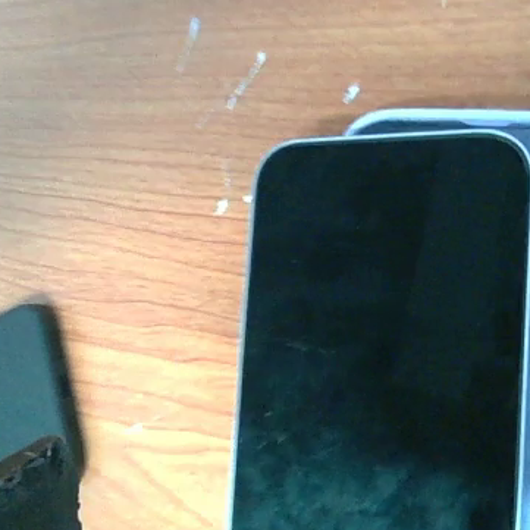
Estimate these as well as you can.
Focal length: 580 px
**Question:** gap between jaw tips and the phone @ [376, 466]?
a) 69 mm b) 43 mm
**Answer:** b

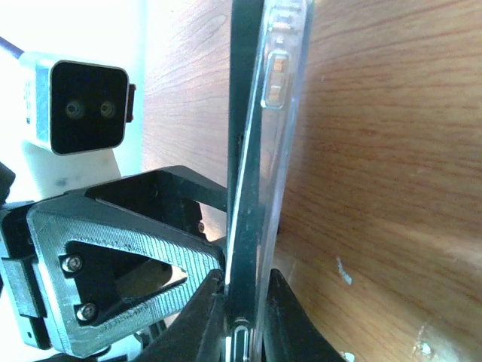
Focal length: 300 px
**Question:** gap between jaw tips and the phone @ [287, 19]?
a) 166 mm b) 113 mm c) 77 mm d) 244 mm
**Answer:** c

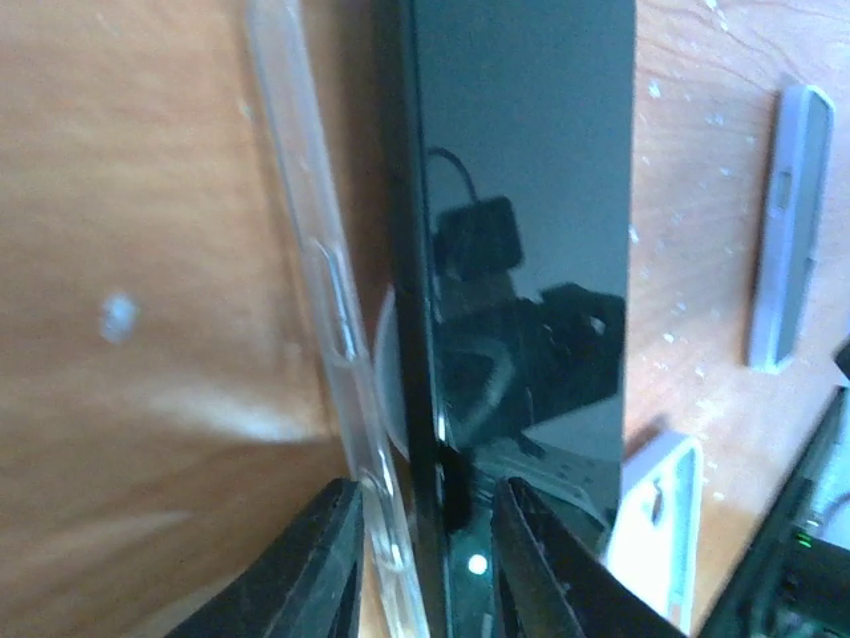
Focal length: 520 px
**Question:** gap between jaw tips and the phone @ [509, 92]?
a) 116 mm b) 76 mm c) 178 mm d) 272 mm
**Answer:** b

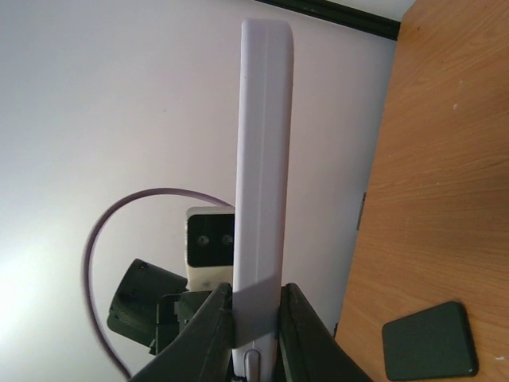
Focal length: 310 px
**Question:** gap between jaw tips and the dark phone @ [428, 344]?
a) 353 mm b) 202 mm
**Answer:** a

